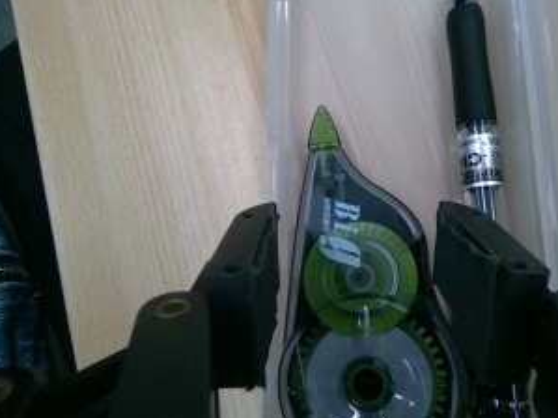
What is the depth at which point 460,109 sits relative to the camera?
117 mm

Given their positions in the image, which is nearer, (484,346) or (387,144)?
(484,346)

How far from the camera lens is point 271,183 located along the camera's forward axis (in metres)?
0.134

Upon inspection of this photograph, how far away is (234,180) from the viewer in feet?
0.451

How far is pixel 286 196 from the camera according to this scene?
132 mm

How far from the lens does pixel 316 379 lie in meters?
0.084

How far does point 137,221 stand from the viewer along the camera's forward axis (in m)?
0.143

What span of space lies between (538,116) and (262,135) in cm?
8.9

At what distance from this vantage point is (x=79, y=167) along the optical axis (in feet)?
0.499

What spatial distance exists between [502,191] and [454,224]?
0.041m

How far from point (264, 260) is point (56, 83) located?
12.7 cm

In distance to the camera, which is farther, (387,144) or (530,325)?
(387,144)

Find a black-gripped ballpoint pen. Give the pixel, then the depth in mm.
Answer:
(474, 103), 113 mm

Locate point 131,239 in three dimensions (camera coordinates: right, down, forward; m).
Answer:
(-0.049, 0.010, 0.143)

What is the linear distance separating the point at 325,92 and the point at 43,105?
0.105 metres

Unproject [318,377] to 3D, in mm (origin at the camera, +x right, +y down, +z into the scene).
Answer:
(8, 35, 84)

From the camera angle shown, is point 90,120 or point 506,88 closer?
point 506,88

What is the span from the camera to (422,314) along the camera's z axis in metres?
0.082
